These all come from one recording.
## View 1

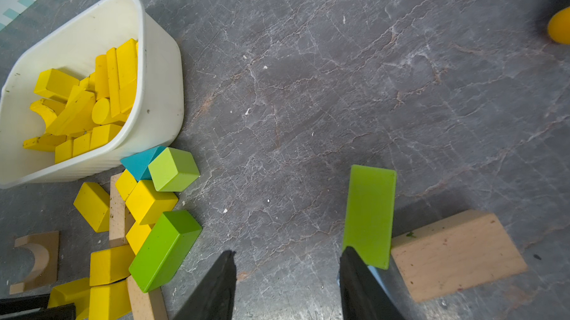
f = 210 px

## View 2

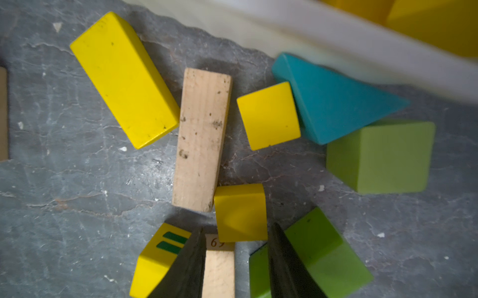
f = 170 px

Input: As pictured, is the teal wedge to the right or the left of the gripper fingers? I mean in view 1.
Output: left
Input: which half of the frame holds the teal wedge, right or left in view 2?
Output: right
